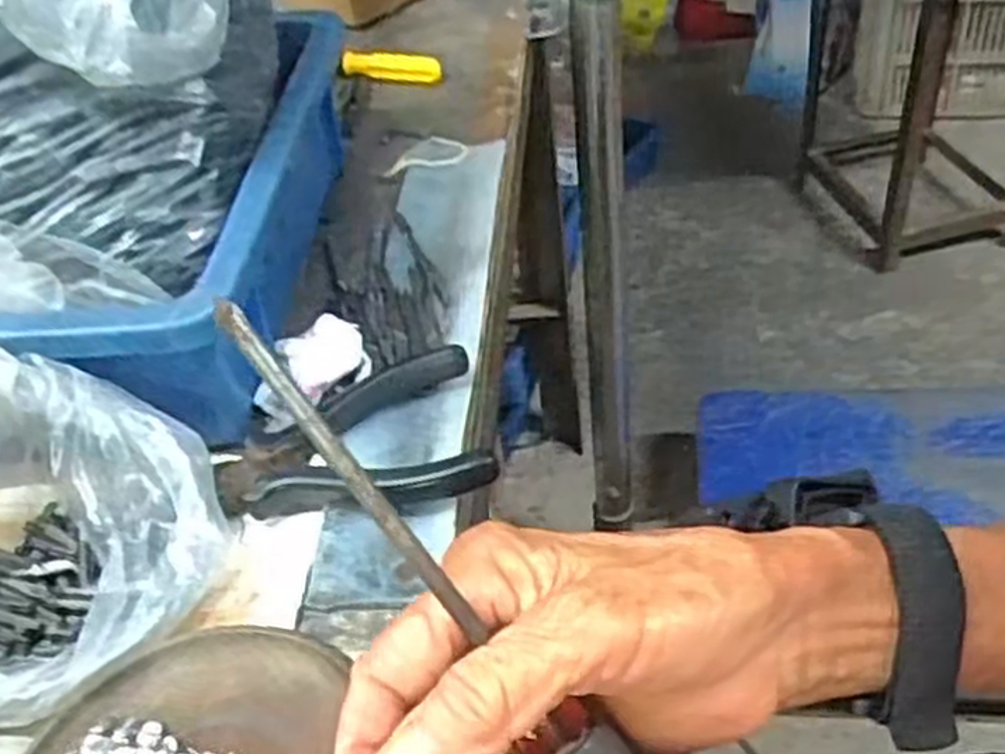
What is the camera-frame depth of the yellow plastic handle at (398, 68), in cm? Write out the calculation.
Edge pixels: (341, 63), (444, 73)
Physical size across the line of sight ≈ 6.7 cm
Size in pixels = √((444 − 341)² + (73 − 63)²) = 103 px
Focal length ≈ 1010 px
Depth = focal length × physical size / size in pixels = 1010 × 6.7 / 103 = 65.7 cm
